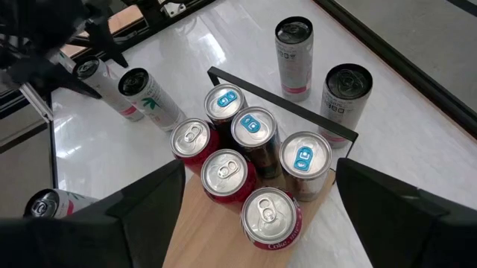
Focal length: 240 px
Moving from the red cola can at pixel (194, 136) to the white can at pixel (92, 71), does the horizontal pixel coordinate increase? no
Which side of the white can at pixel (92, 71) is the red cola can at pixel (194, 136) not on, left or right? left
